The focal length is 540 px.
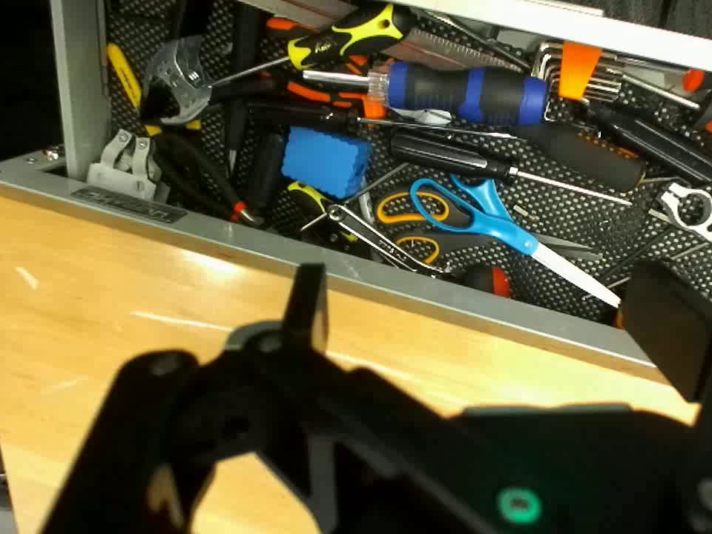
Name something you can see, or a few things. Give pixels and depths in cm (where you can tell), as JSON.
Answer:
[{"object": "blue-handled driver", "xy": [467, 93]}, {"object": "blue block", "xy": [325, 162], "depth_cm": 45.8}]

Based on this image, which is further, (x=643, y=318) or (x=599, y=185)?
(x=599, y=185)

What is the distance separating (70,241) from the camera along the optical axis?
46.2 centimetres

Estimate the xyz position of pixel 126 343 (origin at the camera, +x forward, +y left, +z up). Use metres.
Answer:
(0.485, 0.196, -0.065)

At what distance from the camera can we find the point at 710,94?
39.1 cm

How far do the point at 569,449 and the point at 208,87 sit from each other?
18.23 inches

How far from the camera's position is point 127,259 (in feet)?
1.484

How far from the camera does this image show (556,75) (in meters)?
0.410

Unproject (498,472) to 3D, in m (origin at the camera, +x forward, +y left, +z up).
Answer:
(0.071, -0.019, -0.027)

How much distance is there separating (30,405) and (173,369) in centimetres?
53.5

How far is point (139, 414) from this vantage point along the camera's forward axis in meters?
0.094

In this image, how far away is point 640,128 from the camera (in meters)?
0.412

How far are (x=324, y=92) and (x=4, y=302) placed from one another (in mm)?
337

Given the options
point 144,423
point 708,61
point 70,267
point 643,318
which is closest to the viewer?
point 144,423

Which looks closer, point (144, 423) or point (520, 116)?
point (144, 423)

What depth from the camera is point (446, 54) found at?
0.423 m

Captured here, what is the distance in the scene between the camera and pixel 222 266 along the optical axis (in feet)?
1.408

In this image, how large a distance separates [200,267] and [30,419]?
27.4cm
